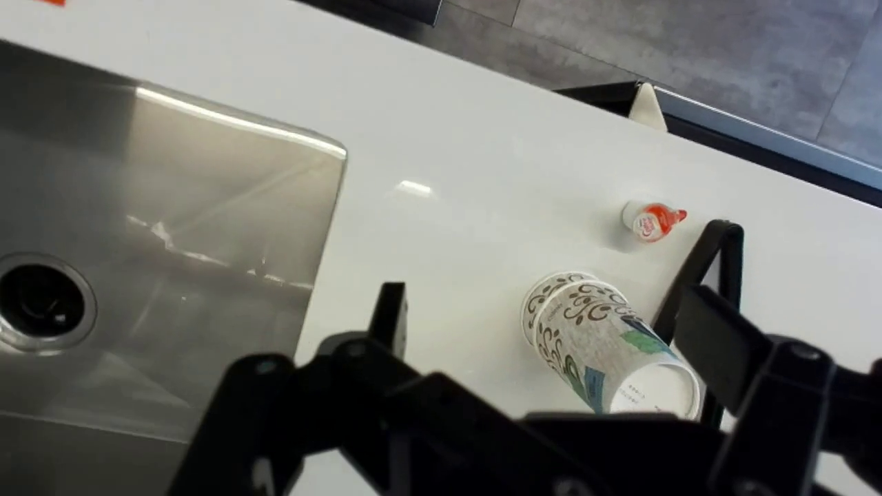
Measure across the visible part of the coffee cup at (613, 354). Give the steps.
Real size ~ 7.0 cm
Opposite edges: (573, 391), (647, 324)
Apparent size = sqrt((647 - 573)**2 + (391 - 324)**2) = 100 px
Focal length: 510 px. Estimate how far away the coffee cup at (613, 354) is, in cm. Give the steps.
Distance from the camera = focal length * real size / apparent size = 510 * 7.0 / 100 = 35.7 cm
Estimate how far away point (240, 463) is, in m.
0.081
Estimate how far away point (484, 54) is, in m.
1.203
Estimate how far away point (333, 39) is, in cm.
37.0
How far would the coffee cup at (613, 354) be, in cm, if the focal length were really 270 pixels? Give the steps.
Distance from the camera = focal length * real size / apparent size = 270 * 7.0 / 100 = 18.9 cm
